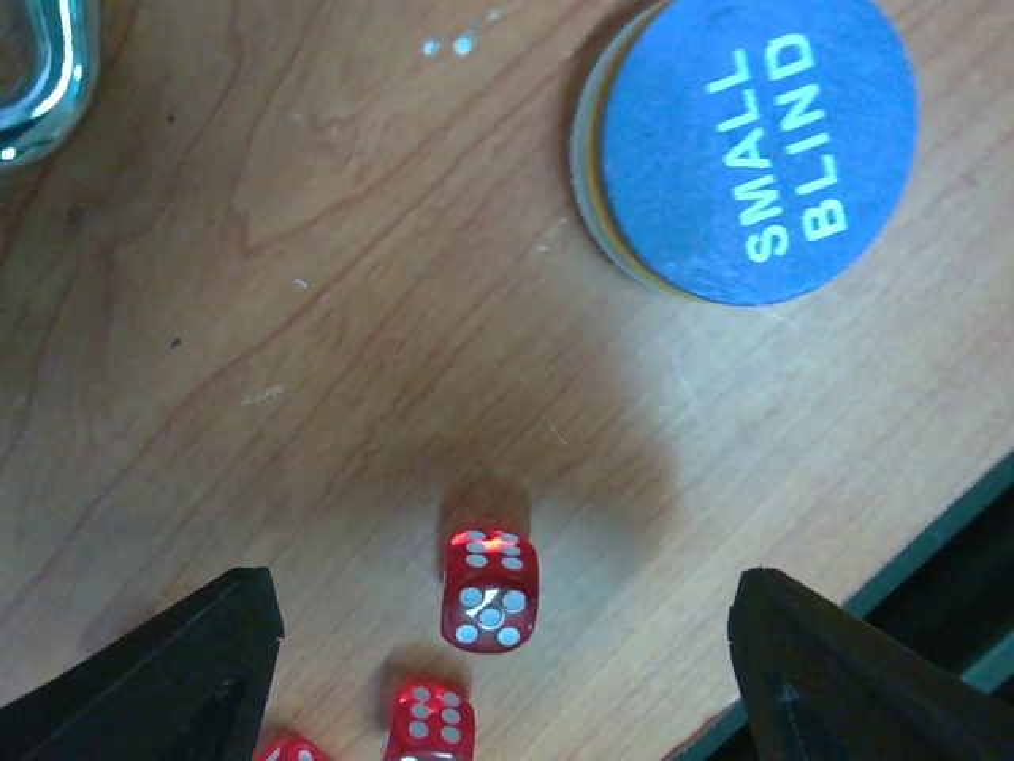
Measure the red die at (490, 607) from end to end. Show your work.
Actual size ≈ 2.0 cm
Edges: (490, 530), (490, 652)
Size in pixels = 652 − 530 = 122 px
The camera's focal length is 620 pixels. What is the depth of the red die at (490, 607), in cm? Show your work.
Distance = focal length × actual size / size in pixels = 620 × 2.0 / 122 = 10.2 cm
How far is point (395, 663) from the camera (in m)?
0.120
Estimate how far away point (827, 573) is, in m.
0.122
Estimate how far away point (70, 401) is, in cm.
10.3
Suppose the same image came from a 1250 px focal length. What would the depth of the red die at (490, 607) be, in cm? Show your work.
Distance = focal length × actual size / size in pixels = 1250 × 2.0 / 122 = 20.5 cm
